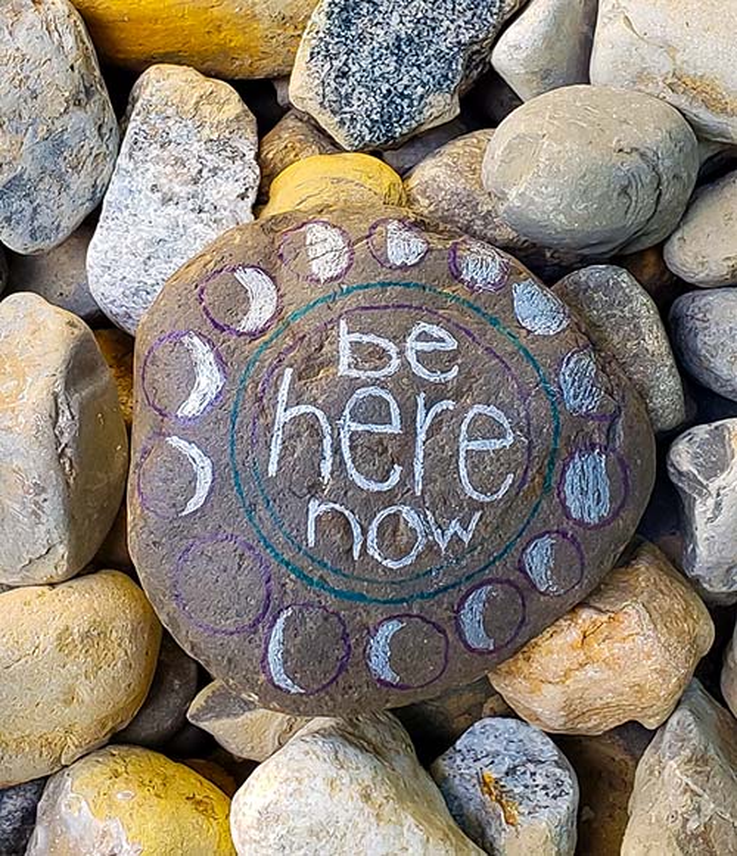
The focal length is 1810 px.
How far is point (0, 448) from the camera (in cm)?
34.8
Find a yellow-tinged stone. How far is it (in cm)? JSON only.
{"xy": [335, 184], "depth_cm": 36.6}
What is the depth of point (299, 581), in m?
0.336
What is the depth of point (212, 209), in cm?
37.2
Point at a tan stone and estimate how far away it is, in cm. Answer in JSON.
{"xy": [613, 653], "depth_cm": 34.6}
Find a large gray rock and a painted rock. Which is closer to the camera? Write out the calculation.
Large gray rock: pixel (170, 186), depth ≈ 37.2 cm
Painted rock: pixel (373, 460), depth ≈ 33.6 cm
Comparison: 33.6 < 37.2
Answer: painted rock
